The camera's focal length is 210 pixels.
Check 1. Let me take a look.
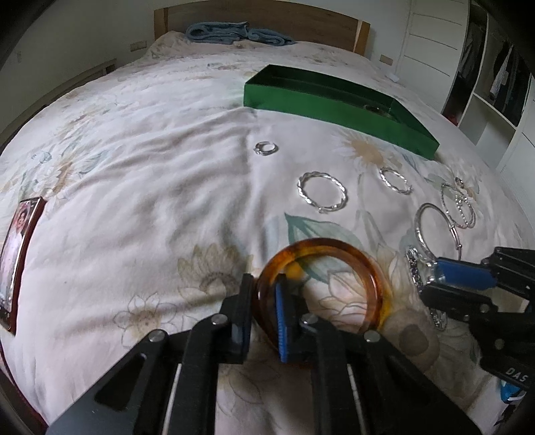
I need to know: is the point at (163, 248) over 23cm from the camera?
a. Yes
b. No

b

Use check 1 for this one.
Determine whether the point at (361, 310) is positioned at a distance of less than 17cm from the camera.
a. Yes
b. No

a

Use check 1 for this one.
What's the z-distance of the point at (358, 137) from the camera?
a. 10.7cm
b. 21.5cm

b

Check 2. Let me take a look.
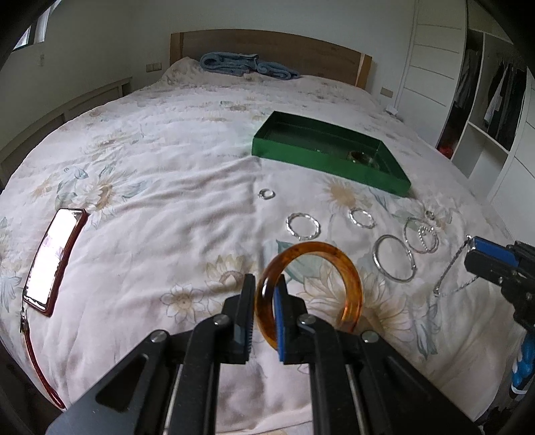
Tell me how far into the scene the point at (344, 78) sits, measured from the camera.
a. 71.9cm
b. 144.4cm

b

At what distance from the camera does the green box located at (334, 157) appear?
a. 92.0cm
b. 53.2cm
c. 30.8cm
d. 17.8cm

c

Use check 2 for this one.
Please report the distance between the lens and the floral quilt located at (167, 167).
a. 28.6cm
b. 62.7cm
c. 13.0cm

a

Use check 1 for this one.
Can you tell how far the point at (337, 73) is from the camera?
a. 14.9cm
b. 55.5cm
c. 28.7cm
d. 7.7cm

b

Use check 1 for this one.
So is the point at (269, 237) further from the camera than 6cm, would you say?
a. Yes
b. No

a

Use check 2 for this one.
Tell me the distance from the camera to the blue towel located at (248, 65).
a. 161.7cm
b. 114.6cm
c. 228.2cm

b

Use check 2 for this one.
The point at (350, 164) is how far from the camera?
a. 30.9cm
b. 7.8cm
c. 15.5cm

a

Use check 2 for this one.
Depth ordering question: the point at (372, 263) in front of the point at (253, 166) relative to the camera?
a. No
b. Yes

b

